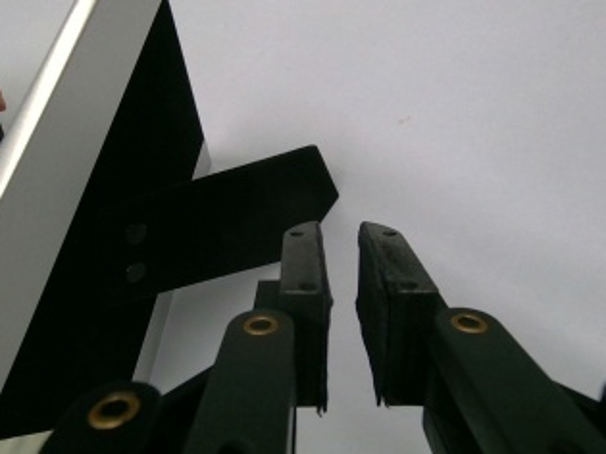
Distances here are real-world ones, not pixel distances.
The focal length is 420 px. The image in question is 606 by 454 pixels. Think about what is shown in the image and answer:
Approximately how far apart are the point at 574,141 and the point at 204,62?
0.834ft

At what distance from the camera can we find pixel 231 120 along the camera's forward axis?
0.944 feet

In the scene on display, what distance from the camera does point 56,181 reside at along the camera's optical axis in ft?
0.40

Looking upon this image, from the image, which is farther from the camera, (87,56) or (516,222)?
(516,222)

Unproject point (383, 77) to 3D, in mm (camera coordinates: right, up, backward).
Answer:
(55, 102, -284)

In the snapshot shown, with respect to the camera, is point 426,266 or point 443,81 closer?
point 426,266

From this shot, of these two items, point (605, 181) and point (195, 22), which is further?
point (195, 22)

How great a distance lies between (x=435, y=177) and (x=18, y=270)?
213 mm

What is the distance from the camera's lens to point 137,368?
20.8 centimetres

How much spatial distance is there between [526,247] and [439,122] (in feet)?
0.31

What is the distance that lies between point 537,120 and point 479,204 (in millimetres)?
70

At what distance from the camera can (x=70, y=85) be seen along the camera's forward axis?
12.0 centimetres

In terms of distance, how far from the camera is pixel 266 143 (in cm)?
27.7

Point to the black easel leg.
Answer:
(226, 222)

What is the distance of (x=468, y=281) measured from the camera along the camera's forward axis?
22.6 cm

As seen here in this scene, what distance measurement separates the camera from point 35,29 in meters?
0.35

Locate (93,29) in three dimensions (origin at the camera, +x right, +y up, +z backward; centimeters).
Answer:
(-6.3, 5.9, -12.4)

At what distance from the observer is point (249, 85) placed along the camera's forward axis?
29.7 centimetres
